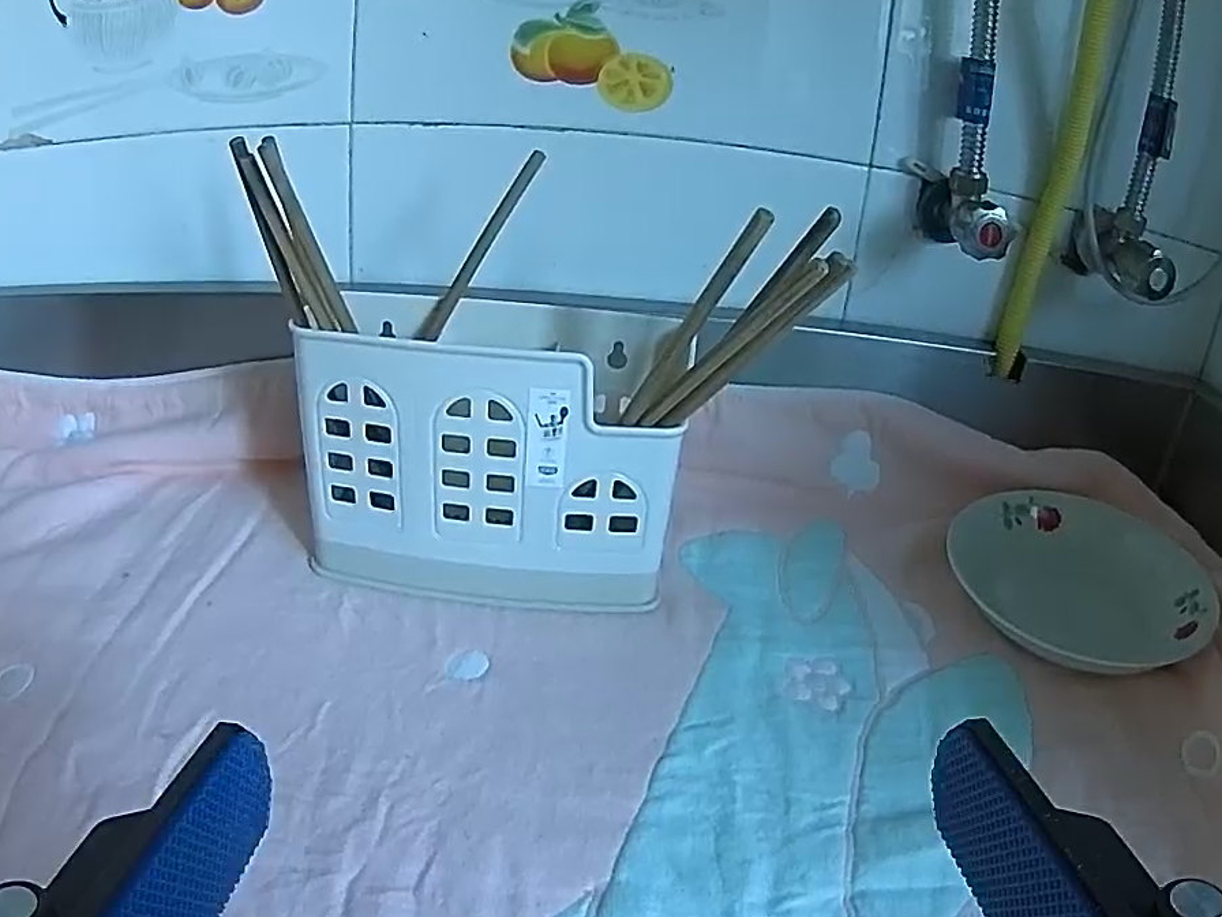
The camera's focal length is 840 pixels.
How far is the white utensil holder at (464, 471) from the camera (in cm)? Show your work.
True size ≈ 18.7 cm
Edges: (303, 437), (676, 465)
Apparent size = sqrt((676 - 303)^2 + (465 - 437)^2) = 374 px
Depth = focal length * true size / apparent size = 840 * 18.7 / 374 = 42.0 cm
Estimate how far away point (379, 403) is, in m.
0.389
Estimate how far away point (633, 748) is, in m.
0.360
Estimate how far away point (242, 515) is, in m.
0.484
